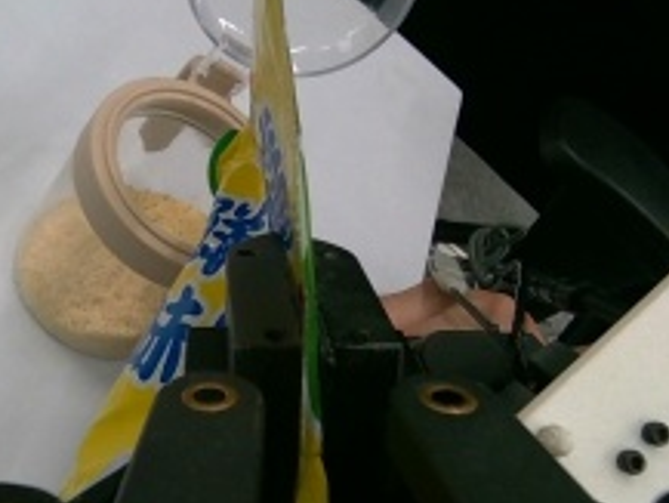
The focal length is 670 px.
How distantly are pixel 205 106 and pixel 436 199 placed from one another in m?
0.262

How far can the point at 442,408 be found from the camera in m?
0.075

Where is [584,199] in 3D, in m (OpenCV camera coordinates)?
(0.169, -0.035, 0.500)

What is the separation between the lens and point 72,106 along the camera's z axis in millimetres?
321

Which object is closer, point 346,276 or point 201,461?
point 201,461

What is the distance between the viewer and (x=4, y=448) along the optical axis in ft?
0.766

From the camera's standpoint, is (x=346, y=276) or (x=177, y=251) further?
(x=177, y=251)

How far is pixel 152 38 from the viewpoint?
1.235 ft

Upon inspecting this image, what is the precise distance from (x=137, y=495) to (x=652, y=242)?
1.673 ft

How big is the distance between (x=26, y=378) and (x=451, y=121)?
1.266ft

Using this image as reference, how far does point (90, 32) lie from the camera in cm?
35.0

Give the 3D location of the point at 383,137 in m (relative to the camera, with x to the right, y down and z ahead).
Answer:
(0.032, -0.078, 0.475)

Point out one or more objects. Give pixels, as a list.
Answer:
- pouch (275, 223)

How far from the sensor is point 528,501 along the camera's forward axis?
2.43 inches

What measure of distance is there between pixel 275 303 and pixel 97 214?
13.5cm

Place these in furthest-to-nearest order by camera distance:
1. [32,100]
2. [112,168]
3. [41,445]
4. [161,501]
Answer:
1. [32,100]
2. [41,445]
3. [112,168]
4. [161,501]

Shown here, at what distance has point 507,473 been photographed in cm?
6.5

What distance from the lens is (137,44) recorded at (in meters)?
0.367
